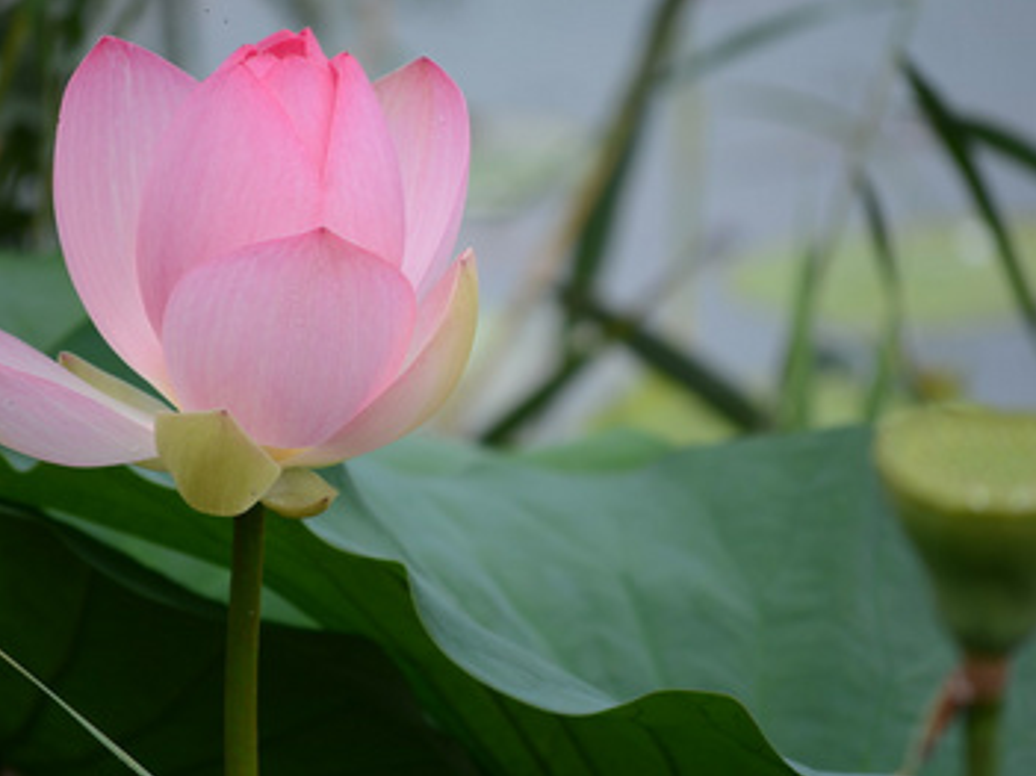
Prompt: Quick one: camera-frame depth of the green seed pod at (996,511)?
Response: 0.677m.

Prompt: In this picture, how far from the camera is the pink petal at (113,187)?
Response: 0.863m.

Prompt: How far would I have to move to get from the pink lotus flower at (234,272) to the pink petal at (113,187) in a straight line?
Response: 0.089m.

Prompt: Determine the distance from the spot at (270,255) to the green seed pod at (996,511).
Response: 0.252m.

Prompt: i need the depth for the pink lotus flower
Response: 0.797m.

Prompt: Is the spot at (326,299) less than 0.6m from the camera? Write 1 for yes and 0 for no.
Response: 0

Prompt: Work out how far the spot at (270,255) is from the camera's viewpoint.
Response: 0.796m.

